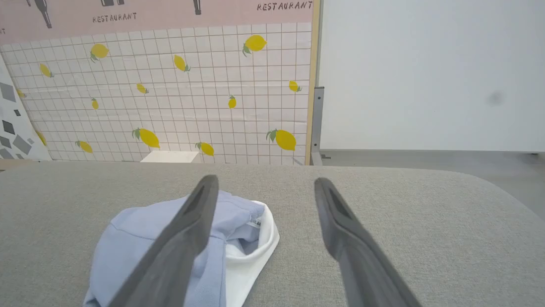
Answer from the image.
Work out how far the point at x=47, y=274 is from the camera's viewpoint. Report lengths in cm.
Roughly 25.5 cm from the viewpoint.
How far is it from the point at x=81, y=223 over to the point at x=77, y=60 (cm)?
It comes to 87.6 cm.
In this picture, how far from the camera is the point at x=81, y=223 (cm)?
About 32.6 cm.
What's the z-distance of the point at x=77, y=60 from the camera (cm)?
89.3 cm from the camera.
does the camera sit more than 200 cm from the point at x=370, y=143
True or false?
false
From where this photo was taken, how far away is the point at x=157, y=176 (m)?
Around 0.449 m.
